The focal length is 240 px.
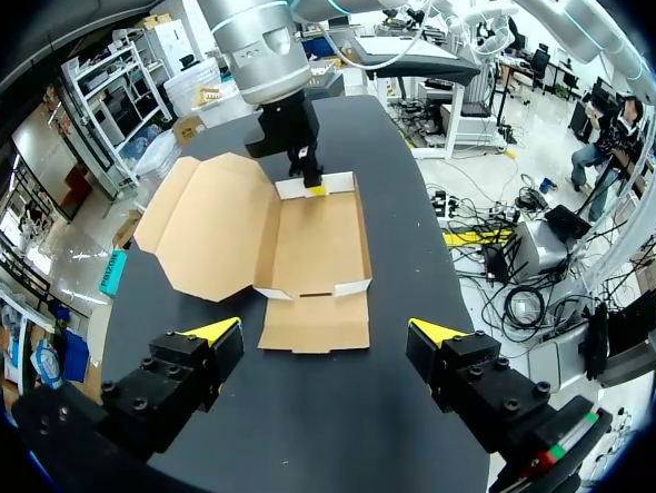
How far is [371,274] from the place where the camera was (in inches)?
12.39

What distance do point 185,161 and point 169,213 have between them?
109 mm

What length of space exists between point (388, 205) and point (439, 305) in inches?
7.15

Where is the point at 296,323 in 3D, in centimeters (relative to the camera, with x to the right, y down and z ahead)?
(-4.1, 10.0, 29.2)

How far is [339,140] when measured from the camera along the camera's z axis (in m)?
0.498

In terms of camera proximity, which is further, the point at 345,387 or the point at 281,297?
the point at 281,297

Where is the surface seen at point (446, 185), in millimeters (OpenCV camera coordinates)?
(788, -402, 1385)

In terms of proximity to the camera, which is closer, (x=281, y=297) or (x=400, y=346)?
(x=400, y=346)

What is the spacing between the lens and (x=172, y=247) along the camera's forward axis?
244mm

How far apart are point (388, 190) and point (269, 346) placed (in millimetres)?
311

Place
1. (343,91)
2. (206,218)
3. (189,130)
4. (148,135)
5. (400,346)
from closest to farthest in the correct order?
(400,346) < (206,218) < (343,91) < (189,130) < (148,135)

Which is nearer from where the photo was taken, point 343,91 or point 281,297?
point 281,297

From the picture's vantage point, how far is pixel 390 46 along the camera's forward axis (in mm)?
1146

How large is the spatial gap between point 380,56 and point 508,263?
1304mm

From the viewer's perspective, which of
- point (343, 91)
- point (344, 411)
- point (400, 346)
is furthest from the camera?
point (343, 91)

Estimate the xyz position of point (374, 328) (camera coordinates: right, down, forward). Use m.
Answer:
(0.057, 0.102, 0.275)

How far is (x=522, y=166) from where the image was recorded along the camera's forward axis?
140.5 centimetres

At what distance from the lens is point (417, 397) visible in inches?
8.60

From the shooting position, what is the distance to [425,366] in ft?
0.282

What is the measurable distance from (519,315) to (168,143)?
2601 mm

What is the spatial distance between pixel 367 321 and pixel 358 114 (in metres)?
0.536

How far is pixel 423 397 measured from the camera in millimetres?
217

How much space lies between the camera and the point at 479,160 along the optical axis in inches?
58.28
